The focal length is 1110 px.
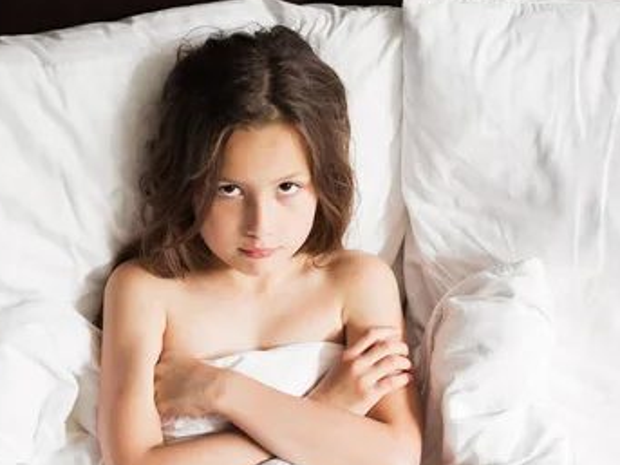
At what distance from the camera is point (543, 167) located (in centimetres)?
128

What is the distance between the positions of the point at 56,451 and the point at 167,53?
47 centimetres

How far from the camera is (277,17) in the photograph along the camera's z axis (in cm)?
138

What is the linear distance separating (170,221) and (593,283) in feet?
1.62

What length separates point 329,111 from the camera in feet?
4.12

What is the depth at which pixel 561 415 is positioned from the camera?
128 cm

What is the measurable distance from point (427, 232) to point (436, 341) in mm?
148

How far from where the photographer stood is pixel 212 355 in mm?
1286

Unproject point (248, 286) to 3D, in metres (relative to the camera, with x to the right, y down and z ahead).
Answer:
(-0.07, 0.06, 1.33)

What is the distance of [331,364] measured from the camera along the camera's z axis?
1.28m

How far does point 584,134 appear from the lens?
1265mm

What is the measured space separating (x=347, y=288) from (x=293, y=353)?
0.11 meters

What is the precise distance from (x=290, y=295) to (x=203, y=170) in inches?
8.3

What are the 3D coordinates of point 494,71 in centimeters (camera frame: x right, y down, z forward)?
(21, -19, 129)

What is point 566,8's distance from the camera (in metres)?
1.31

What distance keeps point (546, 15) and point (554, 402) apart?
1.50ft

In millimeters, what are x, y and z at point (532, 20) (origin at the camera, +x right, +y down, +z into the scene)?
(262, -249, 1304)

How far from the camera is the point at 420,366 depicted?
133 cm
